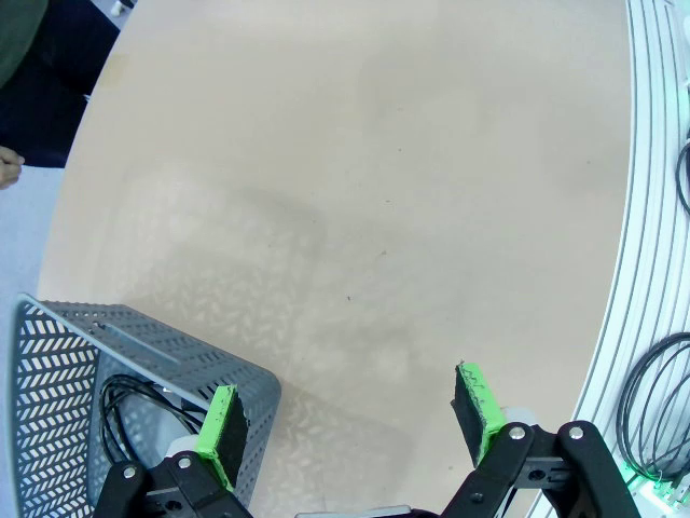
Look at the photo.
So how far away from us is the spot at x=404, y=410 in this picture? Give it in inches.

about 12.3 in

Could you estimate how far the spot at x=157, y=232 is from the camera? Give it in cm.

about 34.8 cm

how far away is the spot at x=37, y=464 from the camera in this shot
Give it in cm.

about 27.0 cm

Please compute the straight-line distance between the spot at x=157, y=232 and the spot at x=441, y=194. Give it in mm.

about 265 mm

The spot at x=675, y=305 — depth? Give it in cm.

about 28.2 cm

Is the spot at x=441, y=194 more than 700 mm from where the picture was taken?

no

